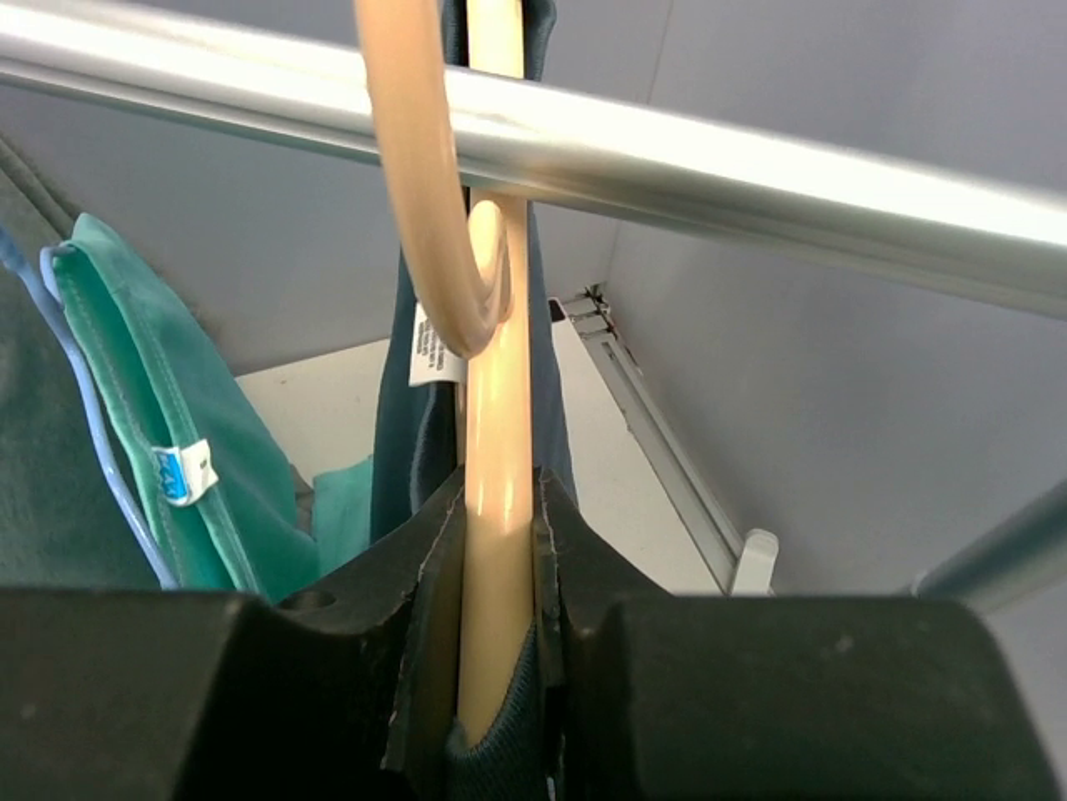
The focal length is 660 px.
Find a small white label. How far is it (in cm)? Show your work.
Position in the image: (187, 474)
Edge pixels: (182, 450), (193, 500)
Size in the image = sqrt((193 - 182)^2 + (500 - 450)^2) = 51 px
Real size: about 2.1 cm
Distance from the camera = focal length * real size / size in the image = 660 * 2.1 / 51 = 27.2 cm
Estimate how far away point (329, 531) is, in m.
0.563
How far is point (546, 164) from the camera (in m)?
0.117
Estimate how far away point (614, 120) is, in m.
0.112
